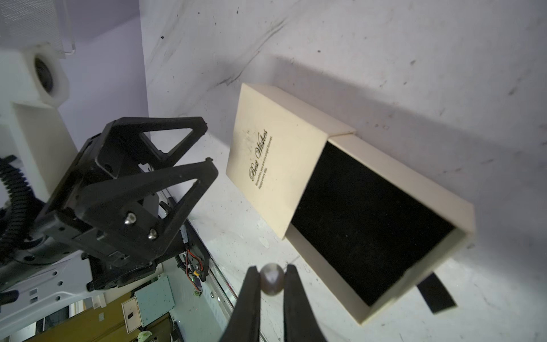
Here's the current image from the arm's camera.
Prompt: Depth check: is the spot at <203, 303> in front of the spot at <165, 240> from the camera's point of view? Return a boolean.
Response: false

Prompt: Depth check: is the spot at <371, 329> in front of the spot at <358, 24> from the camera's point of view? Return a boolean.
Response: false

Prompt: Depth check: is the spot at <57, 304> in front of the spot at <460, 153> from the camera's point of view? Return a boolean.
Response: false

